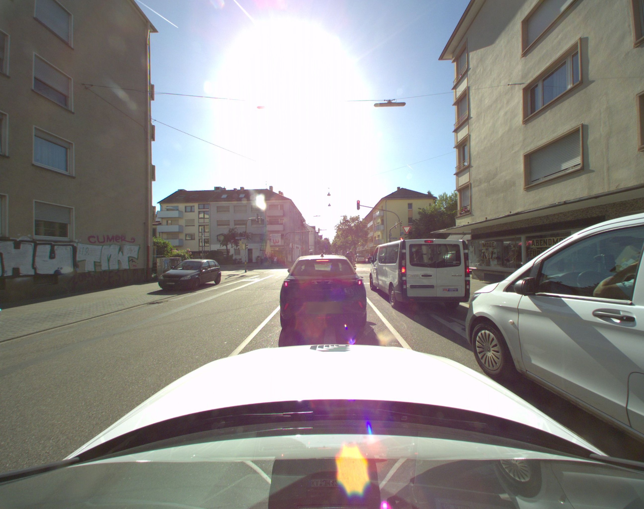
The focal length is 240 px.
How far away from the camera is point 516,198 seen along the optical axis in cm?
1056

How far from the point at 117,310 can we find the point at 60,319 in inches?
46.8

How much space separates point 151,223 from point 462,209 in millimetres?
19256

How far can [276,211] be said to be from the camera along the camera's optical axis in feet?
151

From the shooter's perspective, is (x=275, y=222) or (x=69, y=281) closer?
(x=69, y=281)

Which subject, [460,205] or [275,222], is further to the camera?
[275,222]

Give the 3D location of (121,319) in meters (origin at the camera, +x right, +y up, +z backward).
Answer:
(-5.35, -1.70, -6.28)

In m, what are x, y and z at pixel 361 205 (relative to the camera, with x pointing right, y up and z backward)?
(3.31, 4.41, -22.59)

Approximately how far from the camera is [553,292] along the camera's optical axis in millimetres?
2339

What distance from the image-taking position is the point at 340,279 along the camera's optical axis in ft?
15.3

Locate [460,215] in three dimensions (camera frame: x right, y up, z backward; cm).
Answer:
(835, 229, -1501)

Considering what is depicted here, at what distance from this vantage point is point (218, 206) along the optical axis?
47.6 m

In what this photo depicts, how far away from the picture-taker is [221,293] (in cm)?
1019

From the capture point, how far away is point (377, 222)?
48.6m

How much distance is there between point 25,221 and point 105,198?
3493 mm

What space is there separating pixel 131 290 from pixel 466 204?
18.6 m

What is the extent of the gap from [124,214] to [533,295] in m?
16.8

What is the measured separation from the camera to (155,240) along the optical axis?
17.3m

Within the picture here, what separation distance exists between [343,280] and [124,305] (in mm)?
7886

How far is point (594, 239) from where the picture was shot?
2006 mm

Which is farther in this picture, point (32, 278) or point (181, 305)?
point (32, 278)

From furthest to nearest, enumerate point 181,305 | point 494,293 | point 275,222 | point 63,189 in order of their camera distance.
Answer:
point 275,222
point 63,189
point 181,305
point 494,293

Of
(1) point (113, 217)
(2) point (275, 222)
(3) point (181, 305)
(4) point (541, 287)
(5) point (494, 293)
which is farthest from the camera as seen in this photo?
(2) point (275, 222)
